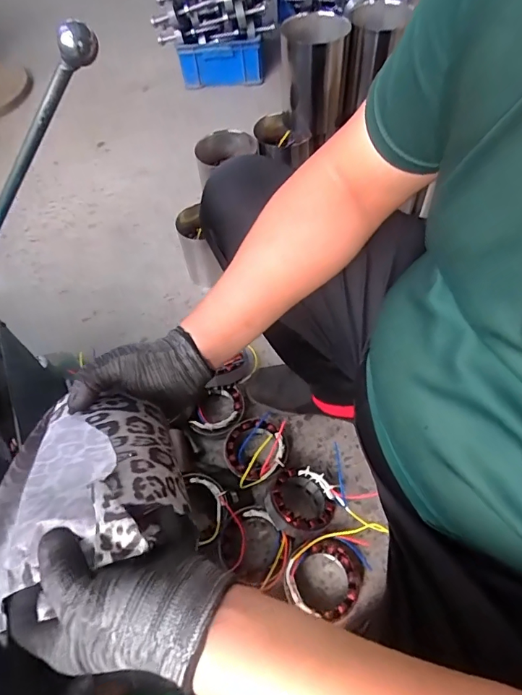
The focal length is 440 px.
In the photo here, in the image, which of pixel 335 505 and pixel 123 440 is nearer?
pixel 123 440

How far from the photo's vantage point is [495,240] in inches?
10.90

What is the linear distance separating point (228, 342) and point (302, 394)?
1.352 ft

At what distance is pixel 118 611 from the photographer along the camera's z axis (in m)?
0.258

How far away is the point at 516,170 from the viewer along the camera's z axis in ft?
0.824

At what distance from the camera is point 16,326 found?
976 millimetres

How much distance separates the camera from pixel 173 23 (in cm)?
138.7

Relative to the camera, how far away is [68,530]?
30.4 centimetres

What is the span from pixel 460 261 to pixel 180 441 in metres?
0.607

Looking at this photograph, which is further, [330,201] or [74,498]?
[330,201]

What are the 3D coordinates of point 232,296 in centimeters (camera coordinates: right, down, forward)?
(-2.9, -5.2, 44.9)

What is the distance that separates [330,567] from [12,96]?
1.878 metres

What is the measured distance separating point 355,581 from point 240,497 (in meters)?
0.226

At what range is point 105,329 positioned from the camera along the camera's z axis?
39.82 inches

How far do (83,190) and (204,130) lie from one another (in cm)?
58.8

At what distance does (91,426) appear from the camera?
381mm

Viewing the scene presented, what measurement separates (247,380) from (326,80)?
0.569 m

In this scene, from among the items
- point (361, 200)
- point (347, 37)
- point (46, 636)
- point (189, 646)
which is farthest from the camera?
point (347, 37)

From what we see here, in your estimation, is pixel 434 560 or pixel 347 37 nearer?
pixel 434 560

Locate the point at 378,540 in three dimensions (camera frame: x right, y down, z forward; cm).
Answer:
(19.9, 32.7, 74.6)

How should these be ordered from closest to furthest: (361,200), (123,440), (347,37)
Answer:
1. (123,440)
2. (361,200)
3. (347,37)

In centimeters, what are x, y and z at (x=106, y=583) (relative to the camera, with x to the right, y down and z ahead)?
(-9.4, 14.4, 27.0)

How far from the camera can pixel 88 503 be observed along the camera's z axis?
312mm
